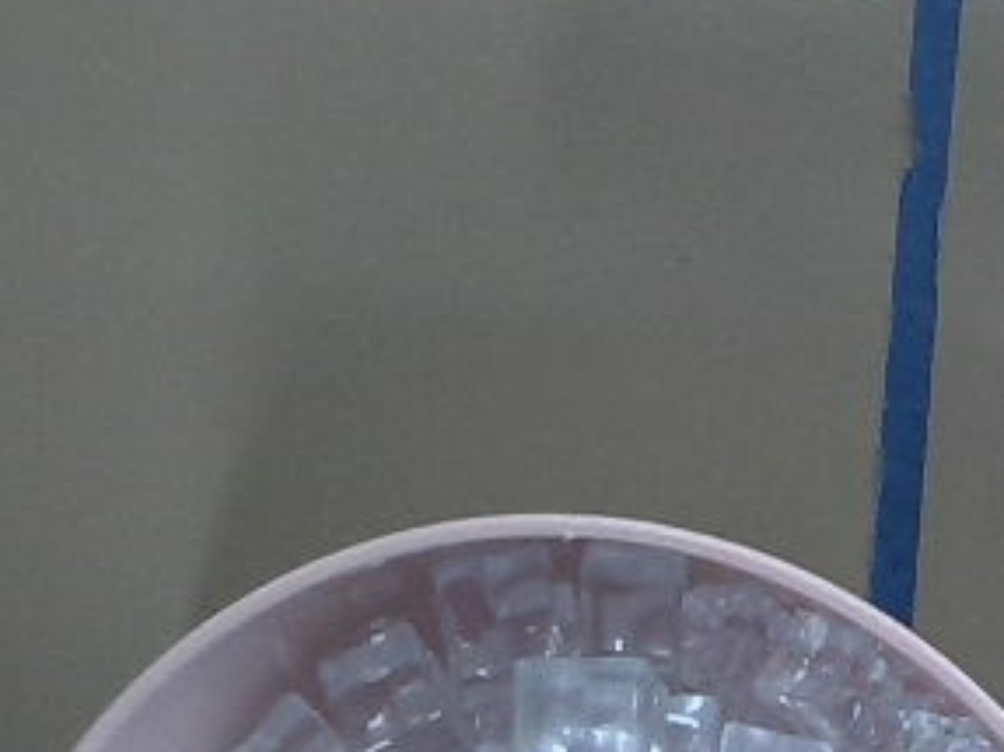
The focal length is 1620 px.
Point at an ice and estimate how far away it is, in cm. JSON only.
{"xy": [592, 715], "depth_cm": 28.6}
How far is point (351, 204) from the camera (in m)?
0.37
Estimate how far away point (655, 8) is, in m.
0.36
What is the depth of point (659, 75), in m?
0.36
